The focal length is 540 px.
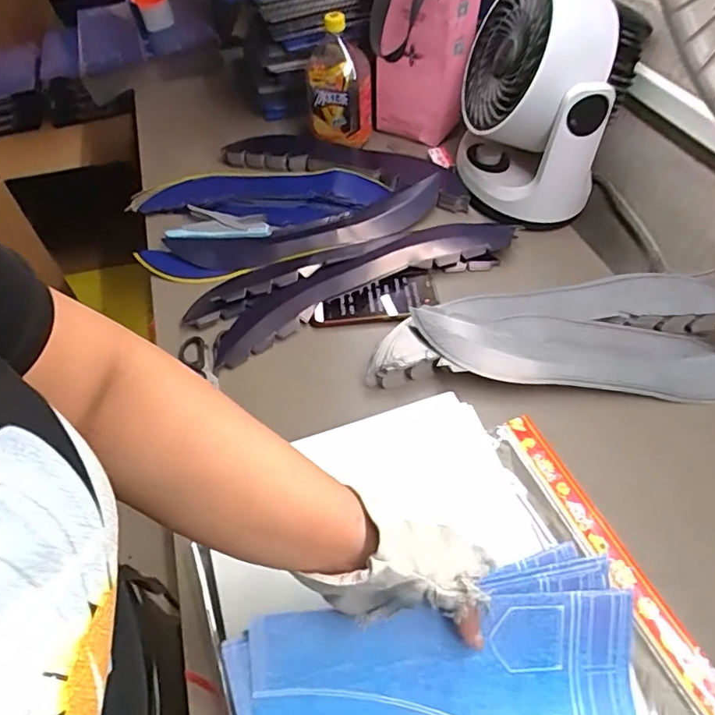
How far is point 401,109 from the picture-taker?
0.944m

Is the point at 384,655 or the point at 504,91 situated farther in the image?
the point at 504,91

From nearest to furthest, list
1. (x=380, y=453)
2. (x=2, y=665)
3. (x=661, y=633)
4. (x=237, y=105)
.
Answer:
(x=2, y=665) < (x=661, y=633) < (x=380, y=453) < (x=237, y=105)

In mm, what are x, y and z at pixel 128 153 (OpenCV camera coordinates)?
(-730, -646, 1691)

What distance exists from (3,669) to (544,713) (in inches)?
15.31

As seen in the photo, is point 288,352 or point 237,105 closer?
point 288,352

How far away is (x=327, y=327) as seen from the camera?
0.692 m

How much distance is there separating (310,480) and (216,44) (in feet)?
3.994

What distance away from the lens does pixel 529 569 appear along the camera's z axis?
414 millimetres

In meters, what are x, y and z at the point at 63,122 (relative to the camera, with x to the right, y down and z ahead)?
(-1.031, -0.824, 1.856)

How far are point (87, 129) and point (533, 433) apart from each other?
180.9 cm

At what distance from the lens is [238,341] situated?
2.187 feet

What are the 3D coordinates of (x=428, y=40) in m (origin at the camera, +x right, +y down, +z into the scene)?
(0.106, -0.477, 0.813)

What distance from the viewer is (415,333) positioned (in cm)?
64.3

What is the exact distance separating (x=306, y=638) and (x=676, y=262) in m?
0.720

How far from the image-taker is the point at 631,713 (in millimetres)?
410

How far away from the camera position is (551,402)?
1.974 ft

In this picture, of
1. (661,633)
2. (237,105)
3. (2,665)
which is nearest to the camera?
(2,665)

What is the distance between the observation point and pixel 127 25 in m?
1.272

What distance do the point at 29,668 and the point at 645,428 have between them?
587 millimetres

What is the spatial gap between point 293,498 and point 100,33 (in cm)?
139.9

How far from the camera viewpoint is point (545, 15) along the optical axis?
628 millimetres
